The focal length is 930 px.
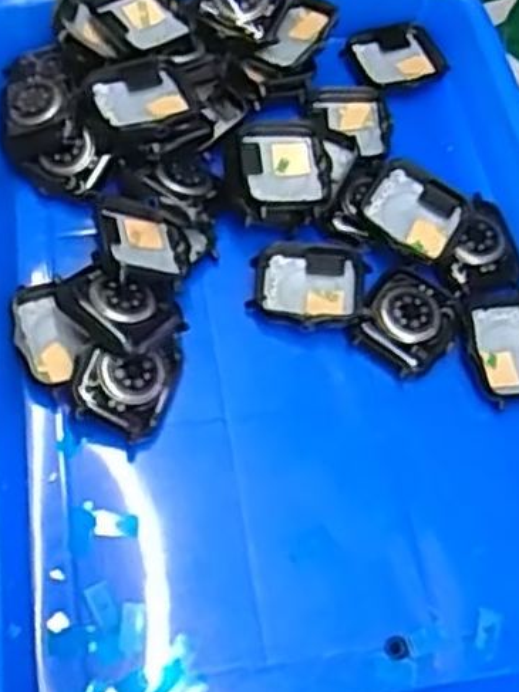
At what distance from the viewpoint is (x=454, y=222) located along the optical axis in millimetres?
396

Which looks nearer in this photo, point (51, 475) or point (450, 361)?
point (51, 475)

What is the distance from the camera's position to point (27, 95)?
1.285ft

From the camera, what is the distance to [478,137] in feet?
1.42

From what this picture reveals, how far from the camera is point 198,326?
0.38 metres

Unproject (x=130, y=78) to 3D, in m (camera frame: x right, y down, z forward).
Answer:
(-0.055, -0.114, 0.385)

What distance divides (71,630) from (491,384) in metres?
0.18

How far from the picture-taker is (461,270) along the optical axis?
39.2 centimetres

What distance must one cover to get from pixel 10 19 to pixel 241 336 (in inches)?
7.12

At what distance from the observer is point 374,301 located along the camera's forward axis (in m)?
0.38

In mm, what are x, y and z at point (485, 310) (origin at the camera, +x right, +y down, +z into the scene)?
(92, -16, 388)

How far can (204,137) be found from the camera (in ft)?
1.31

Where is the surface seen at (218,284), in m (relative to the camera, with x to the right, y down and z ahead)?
(-0.017, -0.026, 0.386)

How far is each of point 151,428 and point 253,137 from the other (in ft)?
0.43

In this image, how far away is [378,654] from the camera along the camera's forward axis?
0.33m

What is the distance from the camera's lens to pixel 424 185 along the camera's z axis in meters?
0.40

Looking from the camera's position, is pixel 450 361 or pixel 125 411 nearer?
pixel 125 411

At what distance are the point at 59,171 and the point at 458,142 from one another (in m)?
0.18

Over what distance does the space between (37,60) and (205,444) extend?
19.5cm

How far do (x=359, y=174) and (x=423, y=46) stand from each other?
0.307 ft
